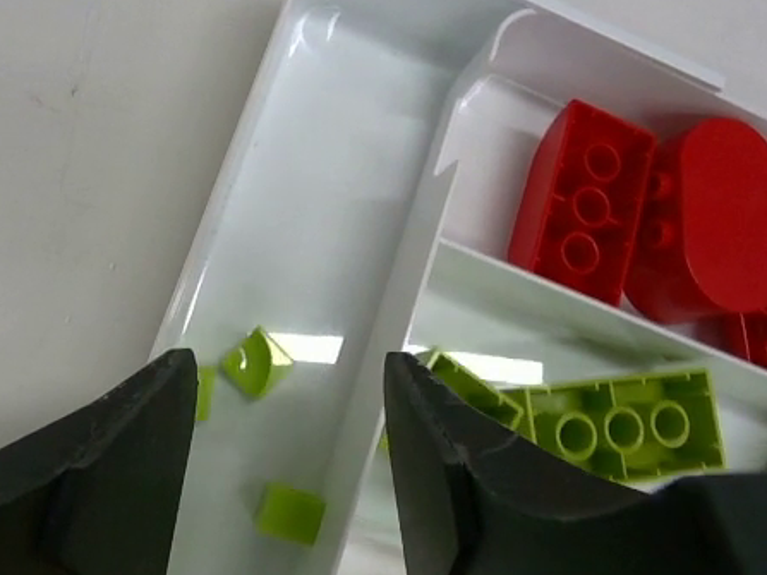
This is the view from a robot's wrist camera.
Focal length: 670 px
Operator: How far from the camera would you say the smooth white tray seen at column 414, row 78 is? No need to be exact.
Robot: 23 cm
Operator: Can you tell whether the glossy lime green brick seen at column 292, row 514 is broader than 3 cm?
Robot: No
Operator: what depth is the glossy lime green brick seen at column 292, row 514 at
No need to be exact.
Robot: 18 cm
